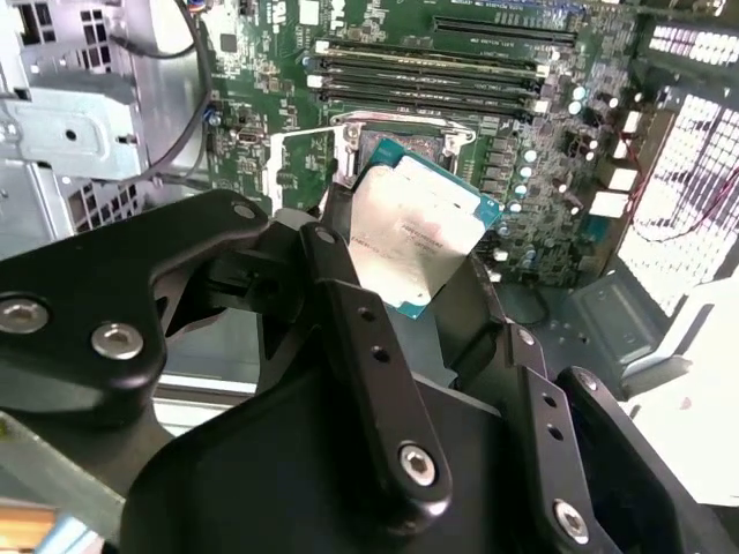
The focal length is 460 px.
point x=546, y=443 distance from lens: 8.2 centimeters
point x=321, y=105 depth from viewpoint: 31.8 centimeters
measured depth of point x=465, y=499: 7.1 centimeters
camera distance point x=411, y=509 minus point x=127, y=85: -19.9 centimeters
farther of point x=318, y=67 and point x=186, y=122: point x=186, y=122
